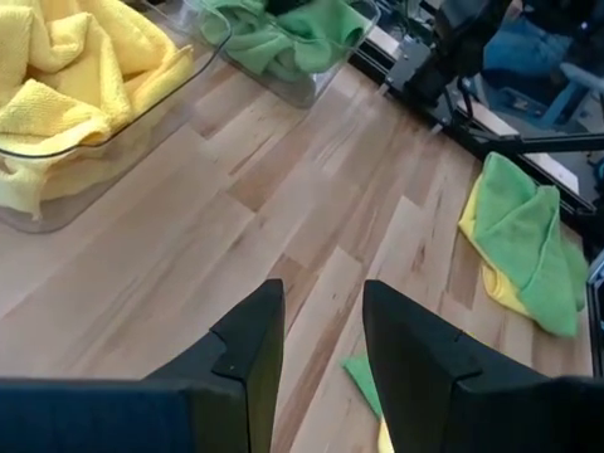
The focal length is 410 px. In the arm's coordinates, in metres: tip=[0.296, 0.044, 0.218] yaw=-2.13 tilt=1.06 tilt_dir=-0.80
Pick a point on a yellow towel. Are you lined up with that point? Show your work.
Yellow towel: pixel (45, 69)
Going straight down, the gripper lands at: (172, 449)
Error right in the picture ~ -0.146 m
Error up in the picture ~ 0.211 m
Picture right, in the arm's axes = (cos(yaw), sin(yaw)) = (cos(-2.13), sin(-2.13)) = (-0.531, -0.848)
Picture up, in the arm's axes = (-sin(yaw), cos(yaw)) = (0.848, -0.531)
Move = error right * picture right + error up * picture up = -0.146 * (-0.531, -0.848) + 0.211 * (0.848, -0.531) = (0.256, 0.012) m
Goal = tip + move = (0.296, 0.044) + (0.256, 0.012) = (0.552, 0.056) m
Length of the move = sqrt(0.256**2 + 0.012**2) = 0.256 m
Lined up (within 0.02 m)? 0.256 >= 0.02, so no
